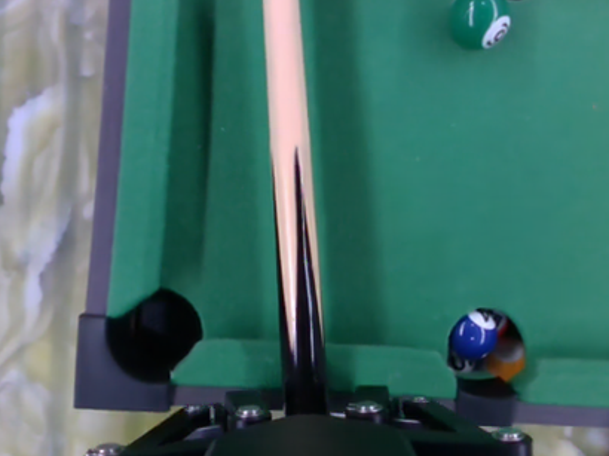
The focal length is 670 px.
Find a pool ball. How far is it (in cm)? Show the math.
Pixel: (474, 336)
Opposite edges: (473, 312), (473, 360)
Apparent size = 360 − 312 = 48 px
Actual size ≈ 2.2 cm
Depth = focal length × actual size / apparent size = 670 × 2.2 / 48 = 30.7 cm
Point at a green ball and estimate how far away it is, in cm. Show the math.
Pixel: (480, 23)
Opposite edges: (450, 17), (510, 17)
Apparent size = 510 − 450 = 60 px
Actual size ≈ 2.4 cm
Depth = focal length × actual size / apparent size = 670 × 2.4 / 60 = 26.8 cm
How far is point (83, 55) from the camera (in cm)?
34.6
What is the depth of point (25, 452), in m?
0.347
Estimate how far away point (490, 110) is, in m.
0.299
